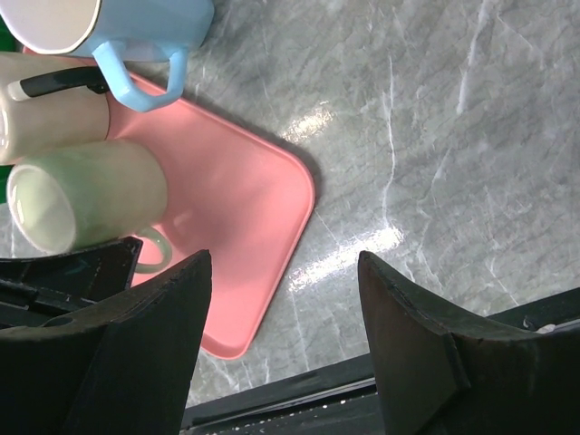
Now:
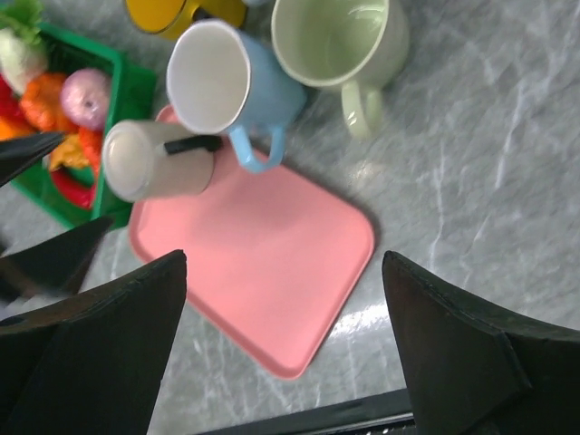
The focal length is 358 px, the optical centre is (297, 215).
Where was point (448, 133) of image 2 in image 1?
[397, 44]
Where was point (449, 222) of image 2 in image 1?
[402, 161]
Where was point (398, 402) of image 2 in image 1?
[356, 369]
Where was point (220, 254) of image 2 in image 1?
hidden
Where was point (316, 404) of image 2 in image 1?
[266, 380]
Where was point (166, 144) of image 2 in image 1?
[22, 82]
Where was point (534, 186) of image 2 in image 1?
[504, 106]
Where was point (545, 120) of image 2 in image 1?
[518, 16]
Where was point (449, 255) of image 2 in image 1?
[405, 201]
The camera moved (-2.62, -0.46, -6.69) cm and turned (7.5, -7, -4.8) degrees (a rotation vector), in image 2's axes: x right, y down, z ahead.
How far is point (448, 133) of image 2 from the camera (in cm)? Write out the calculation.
Match in image 1: (397, 44)
Lens distortion: small
Corrected for the turn = (397, 44) rotated by (-7.5, 7, 4.8) degrees = (452, 103)
Shift in y = 103 - 133 = -30 px
Pixels from centre = 103 - 215 = -112 px
Depth = (focal length * move down - pixels from centre * move ahead) / shift = (358 * (-0.46) - (-112) * (-6.69)) / (-30) = (-164.68 - 749.28) / (-30) = -913.96 / (-30) = 30.5 cm
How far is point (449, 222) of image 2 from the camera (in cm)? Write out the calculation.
Match in image 1: (402, 161)
Lens distortion: small
Corrected for the turn = (402, 161) rotated by (-7.5, 7, 4.8) degrees = (453, 218)
Shift in x = 453 - 449 = 4 px, too small to triangulate
Depth ≈ 30.6 cm
